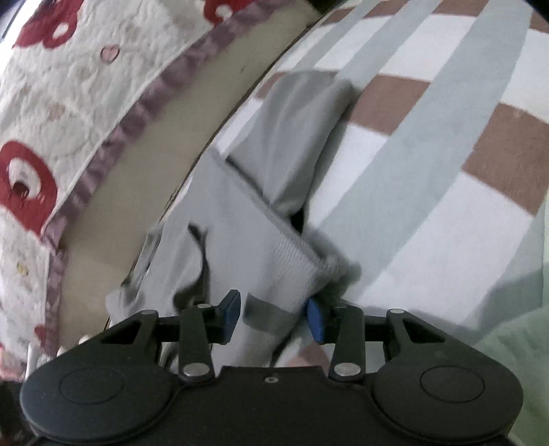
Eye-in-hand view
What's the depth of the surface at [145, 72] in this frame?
The camera is 346mm from the surface at [145, 72].
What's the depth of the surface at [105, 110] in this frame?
The camera is 361mm from the surface at [105, 110].
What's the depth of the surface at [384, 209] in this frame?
The camera is 169mm from the surface at [384, 209].
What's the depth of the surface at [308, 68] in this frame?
The camera is 327mm from the surface at [308, 68].
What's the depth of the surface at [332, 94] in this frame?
The camera is 216mm from the surface at [332, 94].
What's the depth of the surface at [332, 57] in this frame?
The camera is 294mm from the surface at [332, 57].
